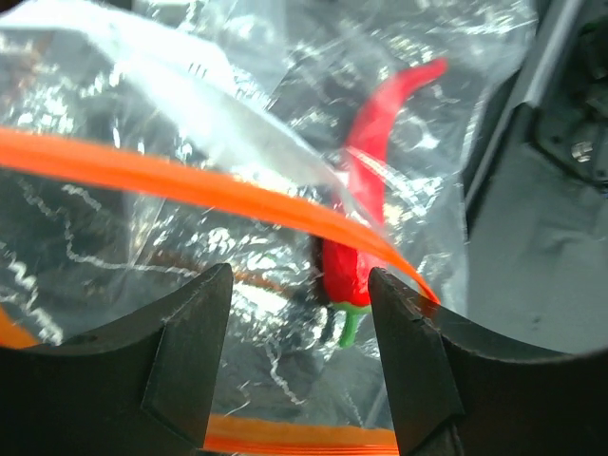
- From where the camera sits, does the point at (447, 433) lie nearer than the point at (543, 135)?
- yes
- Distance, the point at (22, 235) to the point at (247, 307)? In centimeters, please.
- about 10.6 cm
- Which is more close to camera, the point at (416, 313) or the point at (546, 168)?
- the point at (416, 313)
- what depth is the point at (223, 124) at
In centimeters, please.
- about 18.1 cm
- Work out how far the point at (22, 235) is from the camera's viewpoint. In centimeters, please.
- about 16.4 cm
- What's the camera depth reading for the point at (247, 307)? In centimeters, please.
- about 18.2 cm
